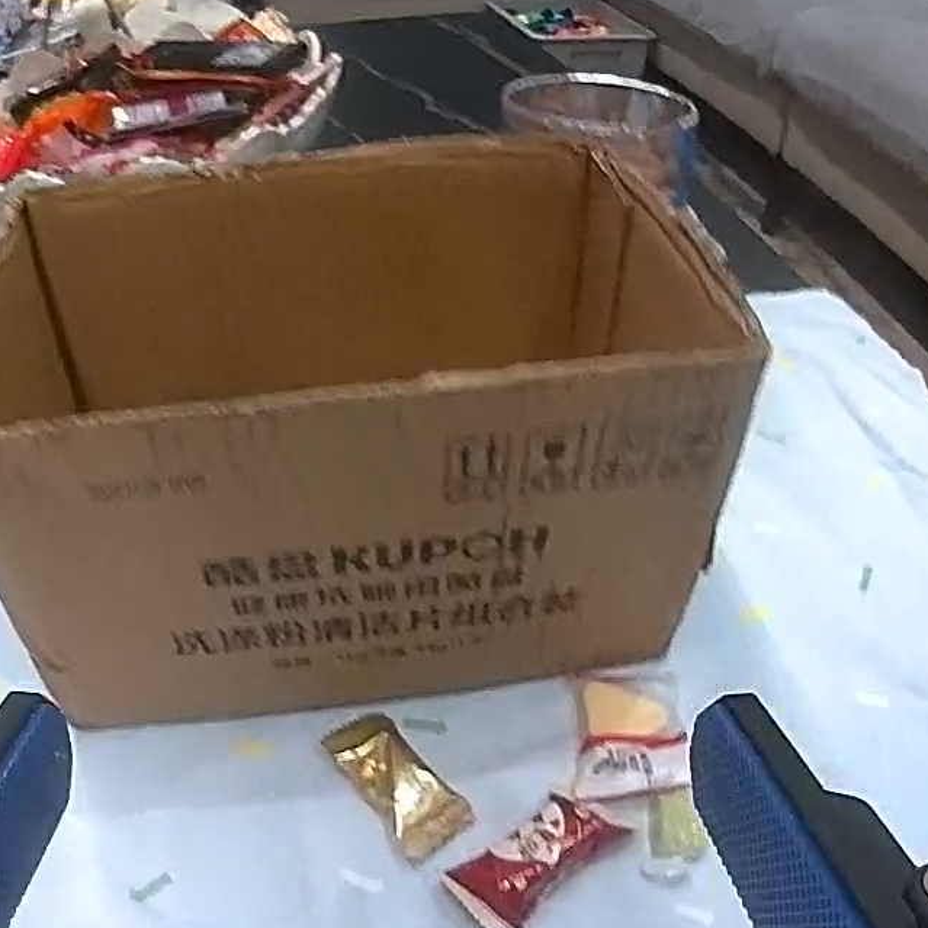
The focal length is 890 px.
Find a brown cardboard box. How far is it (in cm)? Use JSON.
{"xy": [378, 423], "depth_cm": 22.5}
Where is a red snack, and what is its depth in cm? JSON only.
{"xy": [500, 888], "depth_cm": 25.6}
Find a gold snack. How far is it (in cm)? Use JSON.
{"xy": [371, 750], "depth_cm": 30.0}
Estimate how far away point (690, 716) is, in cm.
31.4
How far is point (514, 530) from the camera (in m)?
0.261
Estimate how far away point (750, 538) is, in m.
0.376
